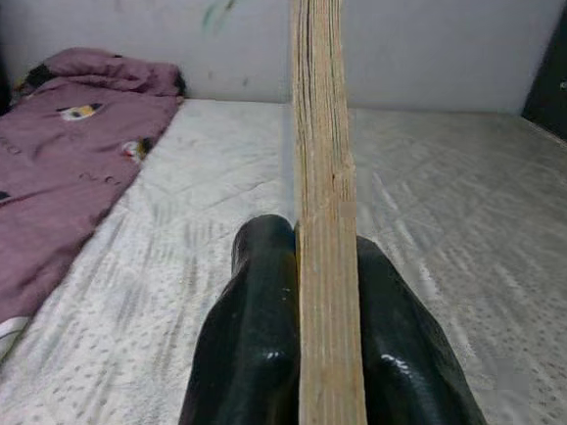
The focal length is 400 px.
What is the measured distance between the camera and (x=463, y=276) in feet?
2.228

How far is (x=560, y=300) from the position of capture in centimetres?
65.1

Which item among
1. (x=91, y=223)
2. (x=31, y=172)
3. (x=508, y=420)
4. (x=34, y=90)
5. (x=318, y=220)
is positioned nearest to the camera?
(x=318, y=220)

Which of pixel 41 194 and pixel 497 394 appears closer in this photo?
pixel 497 394

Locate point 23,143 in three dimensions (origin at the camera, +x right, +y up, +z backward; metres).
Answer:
(-0.627, 0.166, -0.948)

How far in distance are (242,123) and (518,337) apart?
36.14 inches

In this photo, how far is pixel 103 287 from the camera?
603 mm

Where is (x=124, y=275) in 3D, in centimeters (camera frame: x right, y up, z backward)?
(-25.3, -10.1, -62.9)

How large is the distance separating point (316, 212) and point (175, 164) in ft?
3.084

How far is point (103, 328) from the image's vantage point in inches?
21.23

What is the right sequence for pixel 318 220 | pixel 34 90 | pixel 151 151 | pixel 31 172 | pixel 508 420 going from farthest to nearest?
pixel 34 90
pixel 151 151
pixel 31 172
pixel 508 420
pixel 318 220

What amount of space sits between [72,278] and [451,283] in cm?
61.3

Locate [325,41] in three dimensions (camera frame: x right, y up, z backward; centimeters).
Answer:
(0.9, 3.6, -8.3)

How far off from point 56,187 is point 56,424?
1.693ft

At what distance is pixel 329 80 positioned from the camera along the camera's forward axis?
0.258 ft

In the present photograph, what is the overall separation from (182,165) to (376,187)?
463mm

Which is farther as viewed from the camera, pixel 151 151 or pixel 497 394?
pixel 151 151

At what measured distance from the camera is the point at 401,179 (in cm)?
97.1

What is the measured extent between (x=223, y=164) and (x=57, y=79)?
28.00 inches

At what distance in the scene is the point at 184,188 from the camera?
86.7cm

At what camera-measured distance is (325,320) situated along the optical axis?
0.062 m

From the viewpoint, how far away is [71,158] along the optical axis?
0.903 metres

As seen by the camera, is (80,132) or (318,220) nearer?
(318,220)
